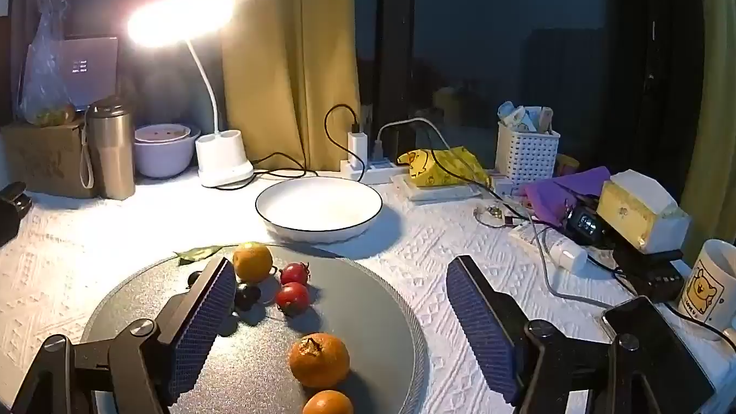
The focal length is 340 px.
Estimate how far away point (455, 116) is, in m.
0.716
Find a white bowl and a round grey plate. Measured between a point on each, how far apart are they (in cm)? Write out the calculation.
White bowl: pixel (307, 209), depth ≈ 49.3 cm
Round grey plate: pixel (243, 406), depth ≈ 18.9 cm
Offset across the image ≈ 11.2 cm
Depth offset = 49.3 - 18.9 = 30.4 cm
Distance = √(offset across the image² + depth offset²) = √(11.2² + 30.4²) = 32.4 cm
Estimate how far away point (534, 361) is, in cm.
6.0
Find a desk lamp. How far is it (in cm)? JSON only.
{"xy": [202, 11], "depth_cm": 42.4}
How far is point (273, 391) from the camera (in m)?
0.205
